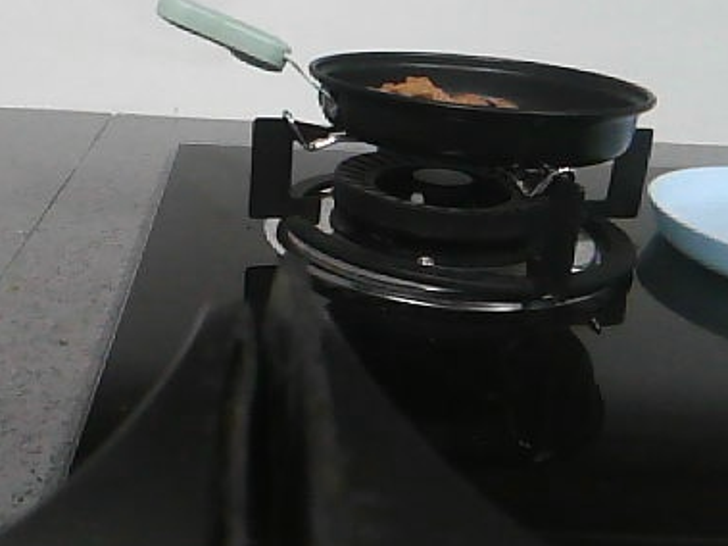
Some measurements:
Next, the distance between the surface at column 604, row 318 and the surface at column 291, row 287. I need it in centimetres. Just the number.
32.2
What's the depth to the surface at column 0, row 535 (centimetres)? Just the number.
6.7
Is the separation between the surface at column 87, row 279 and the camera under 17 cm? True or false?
False
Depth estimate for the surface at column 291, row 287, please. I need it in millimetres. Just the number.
125
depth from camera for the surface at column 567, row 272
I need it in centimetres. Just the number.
41.6
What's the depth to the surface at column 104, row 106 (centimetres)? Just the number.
72.5
